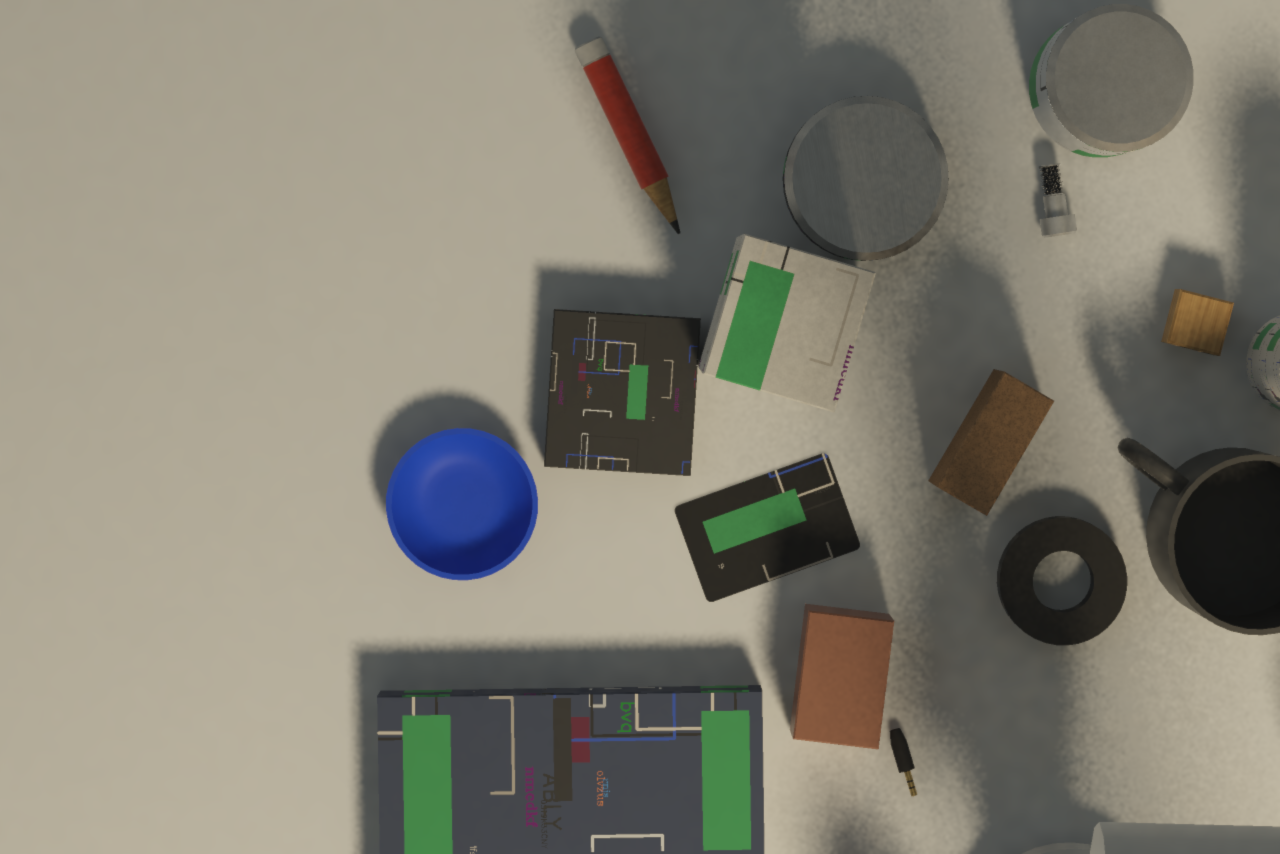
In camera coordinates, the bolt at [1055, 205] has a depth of 8 feet.
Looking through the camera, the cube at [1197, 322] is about 8 feet away.
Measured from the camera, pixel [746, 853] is 8 feet away.
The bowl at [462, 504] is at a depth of 8 feet.
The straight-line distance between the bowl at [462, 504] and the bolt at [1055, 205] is 1 foot.
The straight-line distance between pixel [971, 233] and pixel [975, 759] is 1 foot.
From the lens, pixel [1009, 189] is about 8 feet away.
